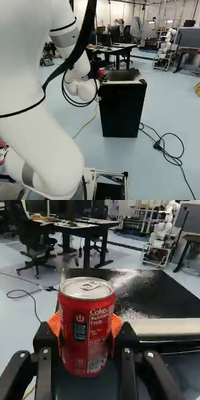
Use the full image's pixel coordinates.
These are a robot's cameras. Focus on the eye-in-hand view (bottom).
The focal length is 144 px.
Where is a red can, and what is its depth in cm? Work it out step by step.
Position in the image: (89, 353)
Edge pixels: (86, 277), (86, 376)
Size in the image = 376 - 277 = 99 px
Actual size ≈ 11.7 cm
Depth = focal length × actual size / size in the image = 144 × 11.7 / 99 = 17.0 cm
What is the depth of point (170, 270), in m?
2.87
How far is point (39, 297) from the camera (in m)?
1.79
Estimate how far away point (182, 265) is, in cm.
315.1
